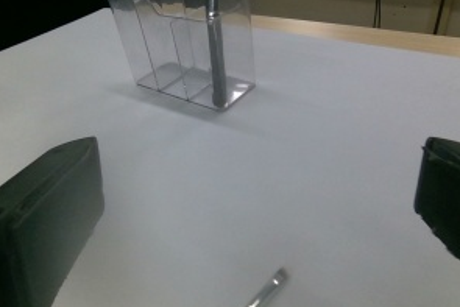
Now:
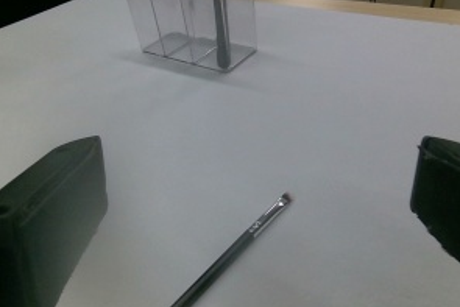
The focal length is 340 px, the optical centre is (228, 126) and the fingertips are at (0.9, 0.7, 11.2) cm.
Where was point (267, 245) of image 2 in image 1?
out of view
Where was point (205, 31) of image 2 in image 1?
[200, 63]
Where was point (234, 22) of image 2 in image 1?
[231, 58]
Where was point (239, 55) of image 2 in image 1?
[236, 92]
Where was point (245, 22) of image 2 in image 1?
[243, 58]
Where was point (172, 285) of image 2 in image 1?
out of view
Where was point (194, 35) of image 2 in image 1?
[189, 65]
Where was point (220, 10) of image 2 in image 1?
[215, 46]
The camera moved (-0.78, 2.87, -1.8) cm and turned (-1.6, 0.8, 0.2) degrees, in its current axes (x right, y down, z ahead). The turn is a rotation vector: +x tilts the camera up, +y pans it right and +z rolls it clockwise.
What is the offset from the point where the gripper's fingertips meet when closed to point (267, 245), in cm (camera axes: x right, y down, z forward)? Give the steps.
Match in image 1: out of view, so can't triangulate
Depth ~ 17.7 cm
Right of the camera = (x - centre x) * depth / focal length = (267 - 228) * 17.7 / 340 = 2.0 cm
Down from the camera = (y - centre y) * depth / focal length = (245 - 126) * 17.7 / 340 = 6.2 cm
Offset = (right, down, depth) - fingertips = (2.0, 6.2, 17.7) - (0.9, 0.7, 11.2) = (1.1, 5.5, 6.5) cm
Between the fingers? no
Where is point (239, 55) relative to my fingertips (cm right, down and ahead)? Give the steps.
Match in image 1: (236, 92)
Lens distortion: small
With the camera's turn undone = (236, 92) rotated by (1.6, -0.8, -0.2) degrees = (231, 82)
Parallax in y = 82 - 55 = 27 px
Pixels from centre = 82 - 126 = -44 px
Depth = (focal length * move down - pixels from centre * move ahead) / parallax = (340 * 2.87 - (-44) * (-1.8)) / 27 = (975.8 - 79.2) / 27 = 896.6 / 27 = 33.2 cm
Right of the camera = (x - centre x) * depth / focal length = (239 - 228) * 33.2 / 340 = 1.1 cm
Down from the camera = (y - centre y) * depth / focal length = (55 - 126) * 33.2 / 340 = -6.9 cm
Offset = (right, down, depth) - fingertips = (1.1, -6.9, 33.2) - (0.9, 0.7, 11.2) = (0.2, -7.6, 22.0) cm
Between the fingers? no
